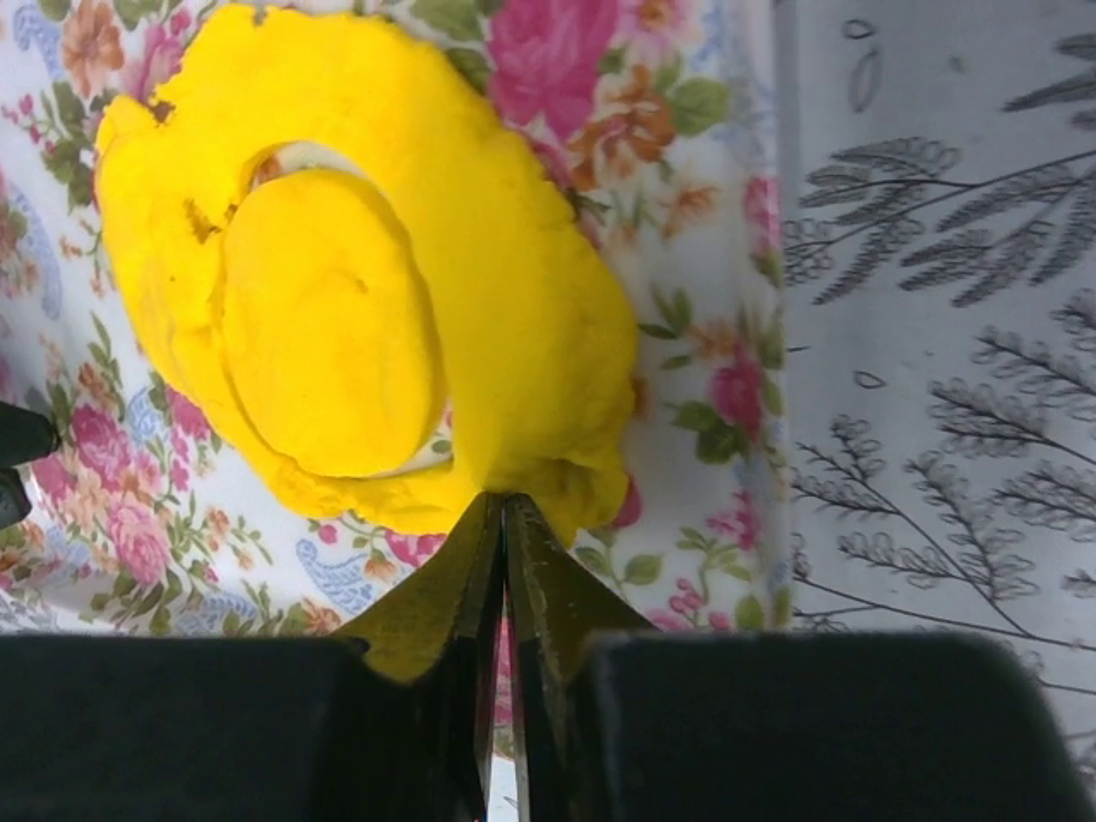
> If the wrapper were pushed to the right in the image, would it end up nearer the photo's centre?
yes
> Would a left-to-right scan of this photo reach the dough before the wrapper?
no
